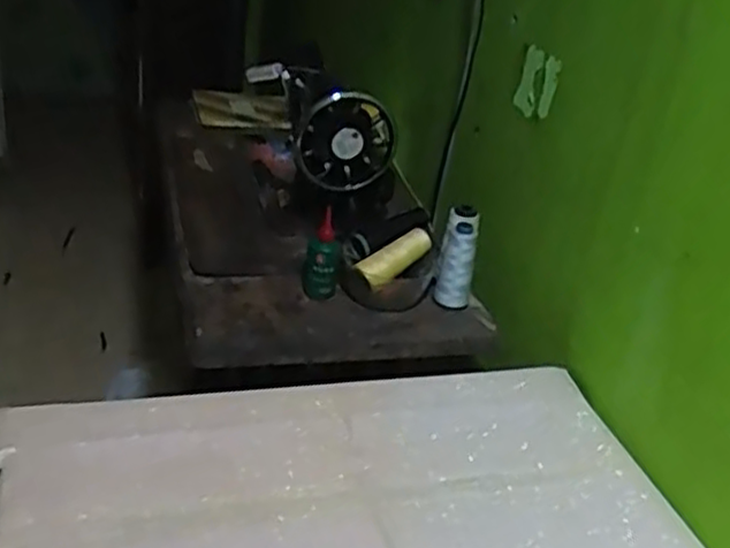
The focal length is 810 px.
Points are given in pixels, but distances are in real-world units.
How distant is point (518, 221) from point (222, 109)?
71.6cm

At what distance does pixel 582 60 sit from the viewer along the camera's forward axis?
0.908m

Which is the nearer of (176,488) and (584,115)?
(176,488)

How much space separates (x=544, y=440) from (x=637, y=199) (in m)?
0.261

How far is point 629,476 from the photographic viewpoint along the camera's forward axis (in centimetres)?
78.5

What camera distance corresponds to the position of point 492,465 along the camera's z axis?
790mm

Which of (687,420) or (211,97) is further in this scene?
(211,97)

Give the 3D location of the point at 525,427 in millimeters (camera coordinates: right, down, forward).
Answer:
(165, 158, 835)

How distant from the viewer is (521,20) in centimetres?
99.9

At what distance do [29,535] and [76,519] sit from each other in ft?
0.124

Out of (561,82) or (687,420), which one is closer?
(687,420)

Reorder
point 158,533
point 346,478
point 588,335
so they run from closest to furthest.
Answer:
point 158,533
point 346,478
point 588,335

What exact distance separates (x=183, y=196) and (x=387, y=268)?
36.2 centimetres

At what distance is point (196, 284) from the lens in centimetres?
101.2

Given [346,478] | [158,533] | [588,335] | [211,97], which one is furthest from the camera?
[211,97]

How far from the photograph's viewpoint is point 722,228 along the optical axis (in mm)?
702

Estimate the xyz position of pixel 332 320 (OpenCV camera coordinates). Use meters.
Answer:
(-0.041, 0.058, 1.006)

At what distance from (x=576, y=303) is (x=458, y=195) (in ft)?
0.892

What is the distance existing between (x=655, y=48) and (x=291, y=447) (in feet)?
1.700

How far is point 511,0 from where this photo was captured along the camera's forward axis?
39.15 inches

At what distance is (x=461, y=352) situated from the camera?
0.993m

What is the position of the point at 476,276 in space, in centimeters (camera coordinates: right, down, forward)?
(14.4, 0.4, 104.5)

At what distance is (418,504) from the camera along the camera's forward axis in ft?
2.441
